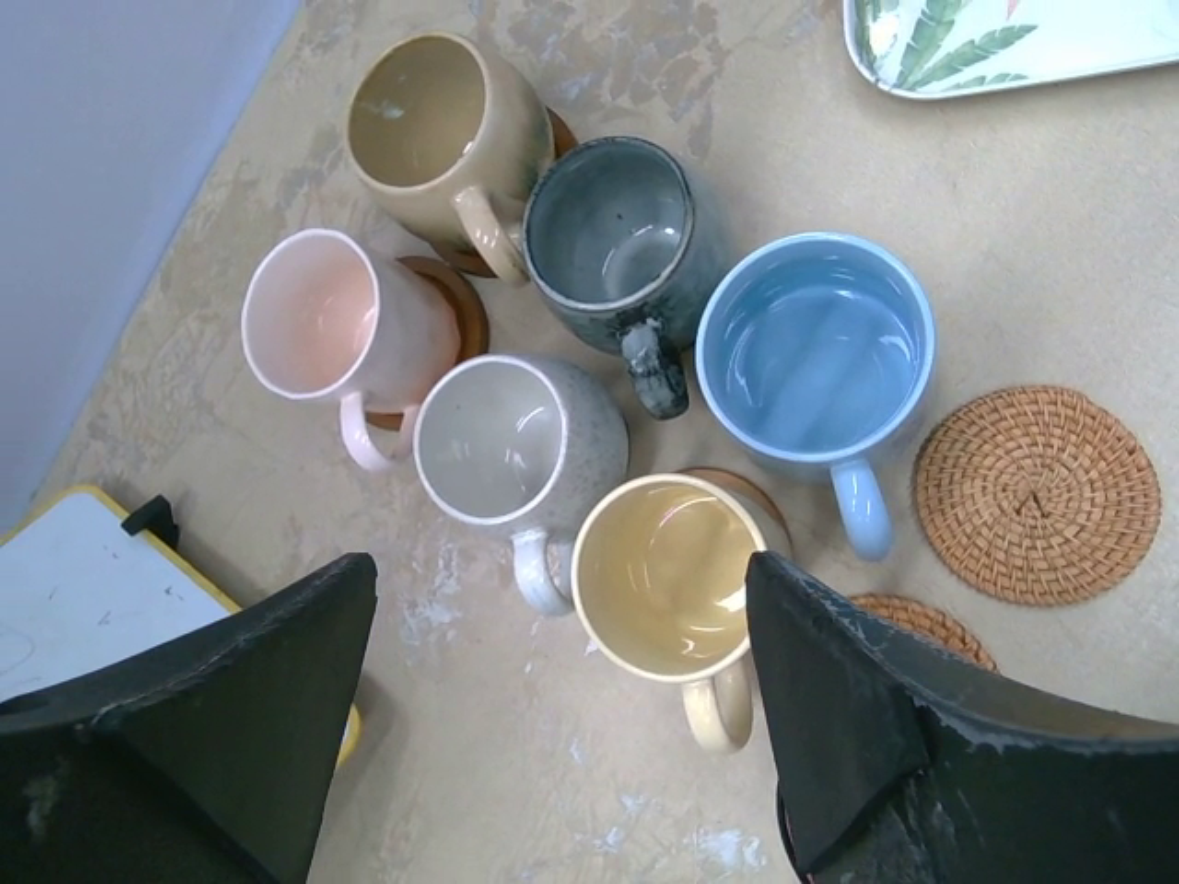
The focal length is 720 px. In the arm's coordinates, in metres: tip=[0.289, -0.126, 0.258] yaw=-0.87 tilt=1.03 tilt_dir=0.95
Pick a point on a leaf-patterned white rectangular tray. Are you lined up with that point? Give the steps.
Leaf-patterned white rectangular tray: at (918, 46)
Spot straight below the gripper: (750, 560)
Offset right in the image ≈ 0.095 m
Offset up in the image ≈ 0.258 m
Image right, in the arm's axes = (cos(yaw), sin(yaw)) = (cos(-0.87), sin(-0.87)) = (0.645, -0.764)
Image up, in the arm's axes = (-sin(yaw), cos(yaw)) = (0.764, 0.645)
Move = offset right × image right + offset up × image up = 0.095 × (0.645, -0.764) + 0.258 × (0.764, 0.645) = (0.258, 0.094) m
Target = tip + move = (0.289, -0.126) + (0.258, 0.094) = (0.547, -0.032) m
Distance to move = √(0.258² + 0.094²) = 0.275 m
Lined up (within 0.02 m)? 0.275 ≥ 0.02, so no
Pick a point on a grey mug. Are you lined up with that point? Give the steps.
Grey mug: at (629, 249)
Spot straight below the gripper: (750, 560)
Offset right in the image ≈ -0.057 m
Offset up in the image ≈ 0.167 m
Image right, in the arm's axes = (cos(yaw), sin(yaw)) = (cos(-0.87), sin(-0.87)) = (0.645, -0.764)
Image up, in the arm's axes = (-sin(yaw), cos(yaw)) = (0.764, 0.645)
Move = offset right × image right + offset up × image up = -0.057 × (0.645, -0.764) + 0.167 × (0.764, 0.645) = (0.091, 0.151) m
Target = tip + move = (0.289, -0.126) + (0.091, 0.151) = (0.380, 0.025) m
Distance to move = √(0.091² + 0.151²) = 0.176 m
Lined up (within 0.02 m)? 0.176 ≥ 0.02, so no
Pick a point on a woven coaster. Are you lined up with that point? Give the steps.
Woven coaster: at (1038, 498)
Spot straight below the gripper: (750, 560)
Offset right in the image ≈ 0.131 m
Offset up in the image ≈ 0.028 m
Image right, in the arm's axes = (cos(yaw), sin(yaw)) = (cos(-0.87), sin(-0.87)) = (0.645, -0.764)
Image up, in the arm's axes = (-sin(yaw), cos(yaw)) = (0.764, 0.645)
Move = offset right × image right + offset up × image up = 0.131 × (0.645, -0.764) + 0.028 × (0.764, 0.645) = (0.106, -0.082) m
Target = tip + move = (0.289, -0.126) + (0.106, -0.082) = (0.395, -0.208) m
Distance to move = √(0.106² + (-0.082)²) = 0.134 m
Lined up (within 0.02 m)? 0.134 ≥ 0.02, so no
